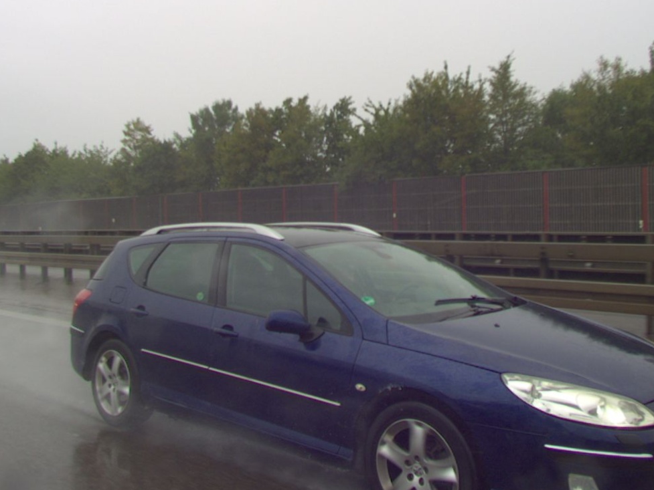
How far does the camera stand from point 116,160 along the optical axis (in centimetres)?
6285

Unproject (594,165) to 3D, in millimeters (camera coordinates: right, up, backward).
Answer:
(11920, 3444, -29568)

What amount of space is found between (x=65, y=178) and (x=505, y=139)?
4696 cm

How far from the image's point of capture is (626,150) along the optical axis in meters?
26.5

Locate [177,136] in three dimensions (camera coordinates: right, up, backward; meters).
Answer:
(-12.38, 8.77, -54.88)

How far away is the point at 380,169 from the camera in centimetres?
3435

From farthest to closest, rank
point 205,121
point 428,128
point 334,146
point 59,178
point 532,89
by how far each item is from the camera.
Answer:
point 59,178 → point 205,121 → point 334,146 → point 428,128 → point 532,89

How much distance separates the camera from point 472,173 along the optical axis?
32.5 metres

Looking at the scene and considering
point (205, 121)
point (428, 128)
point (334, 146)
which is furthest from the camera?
point (205, 121)

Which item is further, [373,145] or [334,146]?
[334,146]

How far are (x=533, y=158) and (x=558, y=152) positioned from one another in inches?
266

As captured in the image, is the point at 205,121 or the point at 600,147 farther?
the point at 205,121

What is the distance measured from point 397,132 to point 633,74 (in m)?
11.6

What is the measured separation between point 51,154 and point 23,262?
5313cm

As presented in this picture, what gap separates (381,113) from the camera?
34.6 m

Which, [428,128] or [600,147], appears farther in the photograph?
[428,128]

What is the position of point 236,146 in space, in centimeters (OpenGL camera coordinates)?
(-613, 649, -4512)

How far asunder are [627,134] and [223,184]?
25631mm

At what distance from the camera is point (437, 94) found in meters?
34.1

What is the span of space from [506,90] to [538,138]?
9.24 feet

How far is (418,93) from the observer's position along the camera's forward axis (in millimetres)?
35202

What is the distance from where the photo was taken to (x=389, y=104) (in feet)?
115

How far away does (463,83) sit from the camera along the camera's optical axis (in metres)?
35.0
